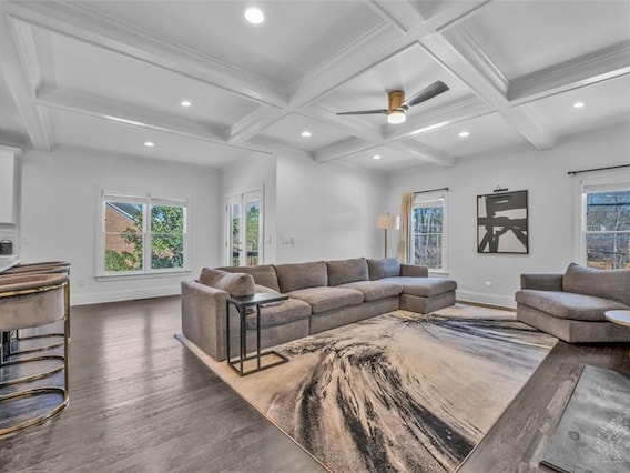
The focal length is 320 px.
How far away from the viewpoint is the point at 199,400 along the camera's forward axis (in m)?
2.36

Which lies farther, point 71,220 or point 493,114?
point 71,220

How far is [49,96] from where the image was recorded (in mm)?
3507

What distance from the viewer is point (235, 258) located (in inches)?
267

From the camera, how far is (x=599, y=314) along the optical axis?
327 centimetres

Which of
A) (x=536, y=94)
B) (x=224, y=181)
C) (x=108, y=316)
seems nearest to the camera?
(x=536, y=94)

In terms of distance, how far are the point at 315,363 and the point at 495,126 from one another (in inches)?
157

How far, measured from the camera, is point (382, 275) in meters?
5.66

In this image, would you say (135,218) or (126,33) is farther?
(135,218)

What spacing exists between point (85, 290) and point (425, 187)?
6674mm

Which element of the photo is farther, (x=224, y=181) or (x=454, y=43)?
(x=224, y=181)

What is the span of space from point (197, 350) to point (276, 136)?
330cm

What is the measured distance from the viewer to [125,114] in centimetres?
399

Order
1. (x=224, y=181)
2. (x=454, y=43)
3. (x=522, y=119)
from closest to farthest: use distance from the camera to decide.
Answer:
(x=454, y=43) → (x=522, y=119) → (x=224, y=181)

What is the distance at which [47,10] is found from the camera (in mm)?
2275

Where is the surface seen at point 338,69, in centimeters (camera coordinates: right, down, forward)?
(22, -150, 285)

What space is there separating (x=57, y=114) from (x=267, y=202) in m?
3.02

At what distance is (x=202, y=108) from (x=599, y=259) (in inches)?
234

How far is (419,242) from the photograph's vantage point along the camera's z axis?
22.3ft

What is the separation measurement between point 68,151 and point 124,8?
439 centimetres

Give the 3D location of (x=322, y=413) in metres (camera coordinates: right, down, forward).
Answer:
(0.05, 1.18, 2.13)

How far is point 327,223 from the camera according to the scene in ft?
20.4

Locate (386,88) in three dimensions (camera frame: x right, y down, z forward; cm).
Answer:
(77, -158, 337)
